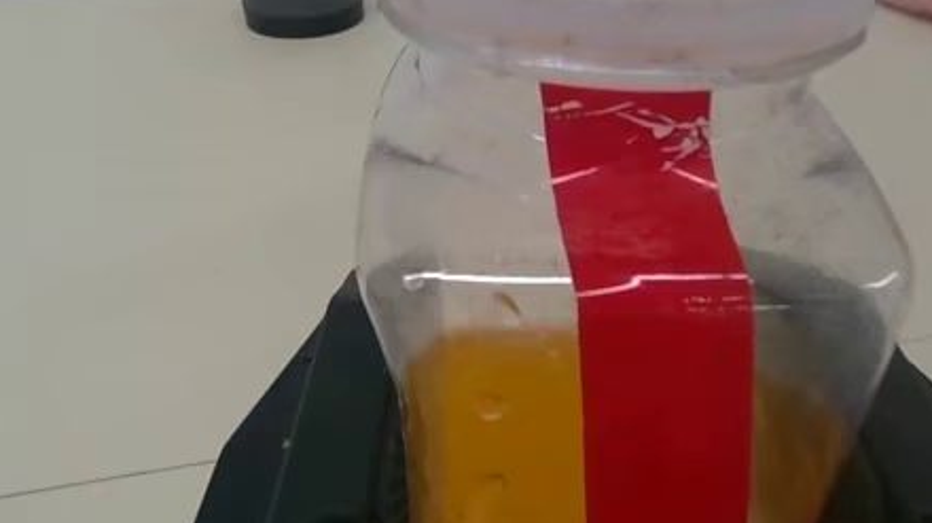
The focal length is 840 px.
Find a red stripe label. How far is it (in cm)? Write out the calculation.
Position in the image: (655, 259)
Opposite edges: (584, 397), (753, 384)
Span in pixels = sqrt((753 - 584)**2 + (397 - 384)**2) = 169 px
Actual span ~ 1.2 cm
Distance from the camera = focal length * actual span / span in pixels = 840 * 1.2 / 169 = 6.0 cm
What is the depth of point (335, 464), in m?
0.062
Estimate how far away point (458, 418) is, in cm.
6.2
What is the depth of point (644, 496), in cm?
6.1
